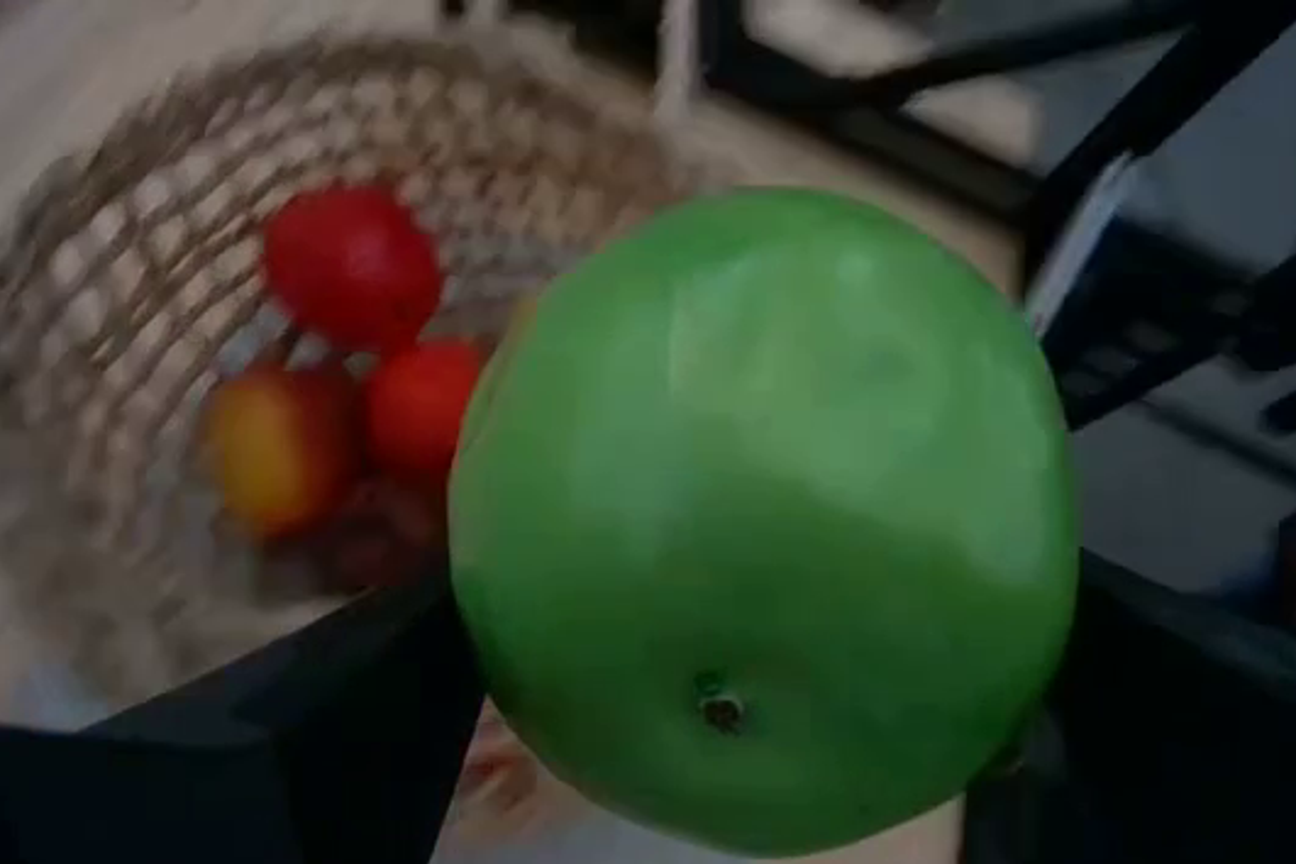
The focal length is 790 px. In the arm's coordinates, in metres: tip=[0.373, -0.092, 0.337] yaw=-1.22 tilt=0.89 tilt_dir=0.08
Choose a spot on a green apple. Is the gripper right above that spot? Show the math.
Green apple: pixel (762, 518)
Going straight down, the gripper lands at: (772, 584)
Offset right in the image ≈ -0.017 m
Offset up in the image ≈ -0.008 m, after correcting for the viewing angle (in raw pixels, the point is above the landing spot)
Image right, in the arm's axes = (cos(yaw), sin(yaw)) = (cos(-1.22), sin(-1.22)) = (0.344, -0.939)
Image up, in the arm's axes = (-sin(yaw), cos(yaw)) = (0.939, 0.344)
Move = offset right · image right + offset up · image up = -0.017 · (0.344, -0.939) + (-0.008) · (0.939, 0.344) = (-0.013, 0.013) m
Target = tip + move = (0.373, -0.092) + (-0.013, 0.013) = (0.360, -0.079) m
Length of the move = √((-0.013)² + 0.013²) = 0.018 m
Lined up (within 0.02 m)? 0.018 < 0.02, so yes
